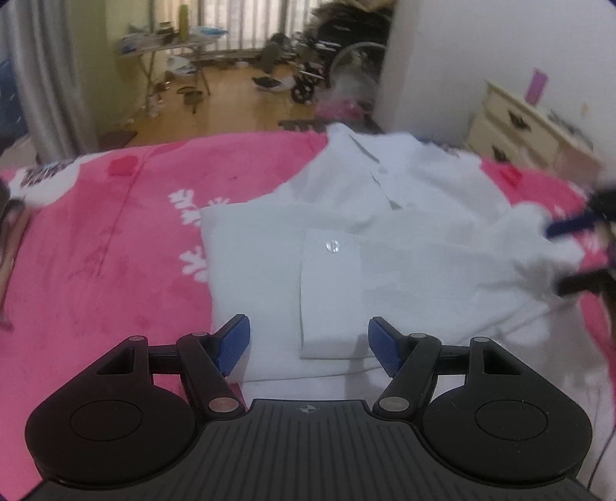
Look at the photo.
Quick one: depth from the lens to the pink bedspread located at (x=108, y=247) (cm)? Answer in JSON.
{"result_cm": 22.2}
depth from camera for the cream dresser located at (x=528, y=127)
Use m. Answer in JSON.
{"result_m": 0.787}
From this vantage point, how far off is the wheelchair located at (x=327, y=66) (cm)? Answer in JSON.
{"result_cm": 141.4}
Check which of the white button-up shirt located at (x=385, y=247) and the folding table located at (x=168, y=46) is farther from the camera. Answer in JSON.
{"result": "folding table"}
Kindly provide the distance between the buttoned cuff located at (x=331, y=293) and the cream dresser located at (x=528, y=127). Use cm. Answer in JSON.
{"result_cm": 112.6}
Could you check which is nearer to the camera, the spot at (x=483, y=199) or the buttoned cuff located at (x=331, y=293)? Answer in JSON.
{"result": "buttoned cuff located at (x=331, y=293)"}
